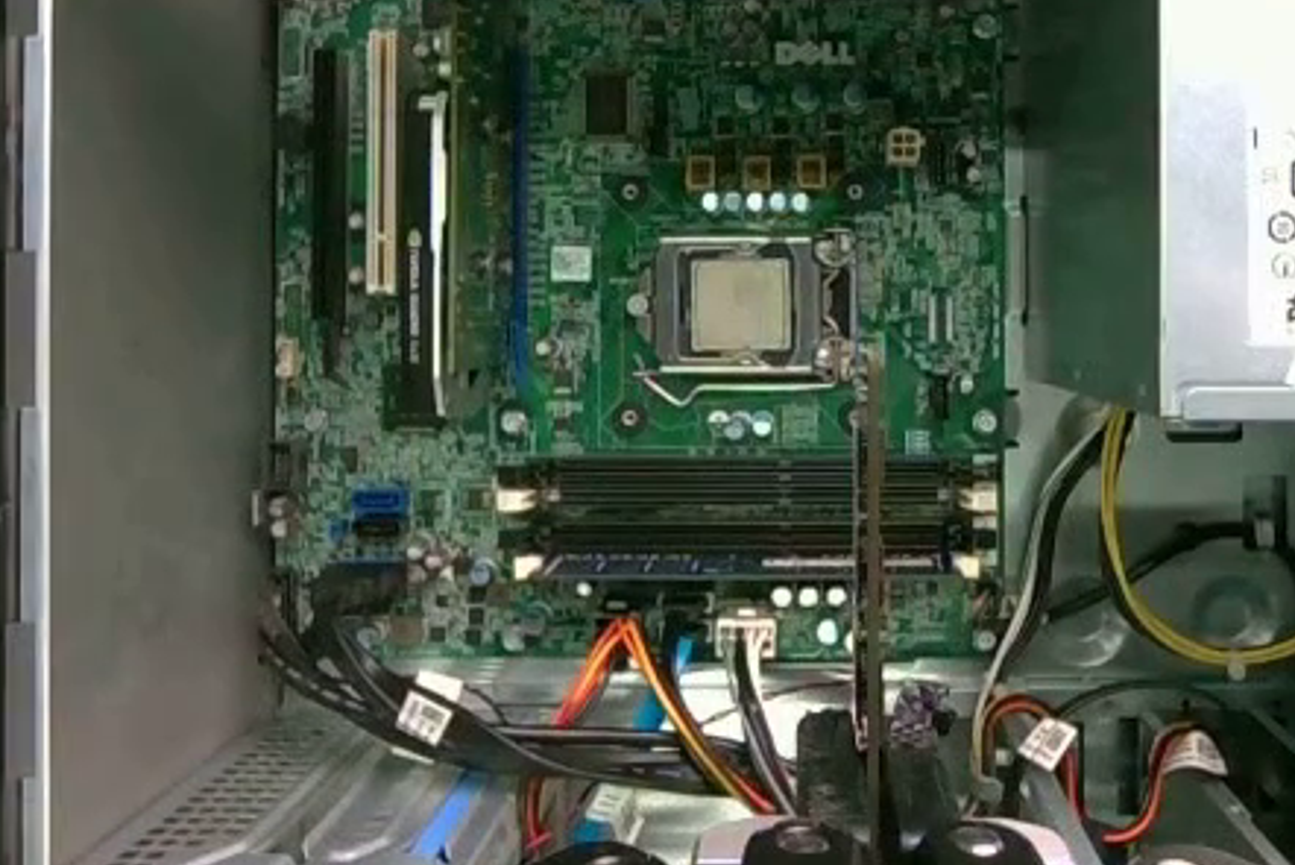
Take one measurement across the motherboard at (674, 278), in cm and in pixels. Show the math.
Physical span ≈ 24.1 cm
Edge pixels: (278, 275), (1002, 281)
Span in pixels = √((1002 − 278)² + (281 − 275)²) = 724 px
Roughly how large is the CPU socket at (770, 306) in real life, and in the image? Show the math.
Physical span ≈ 6.7 cm
Edge pixels: (651, 306), (854, 306)
Span in pixels = 854 − 651 = 203 px
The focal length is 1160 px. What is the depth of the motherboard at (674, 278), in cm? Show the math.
Distance from the camera = focal length × physical span / span in pixels = 1160 × 24.1 / 724 = 38.6 cm
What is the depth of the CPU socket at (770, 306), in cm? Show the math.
Distance from the camera = focal length × physical span / span in pixels = 1160 × 6.7 / 203 = 38.3 cm
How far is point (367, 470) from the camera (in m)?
0.385
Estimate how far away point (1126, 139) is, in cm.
27.1
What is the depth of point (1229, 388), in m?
0.245
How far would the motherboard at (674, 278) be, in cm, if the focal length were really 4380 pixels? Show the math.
Distance from the camera = focal length × physical span / span in pixels = 4380 × 24.1 / 724 = 145.8 cm
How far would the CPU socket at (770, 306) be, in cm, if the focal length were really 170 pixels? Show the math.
Distance from the camera = focal length × physical span / span in pixels = 170 × 6.7 / 203 = 5.6 cm
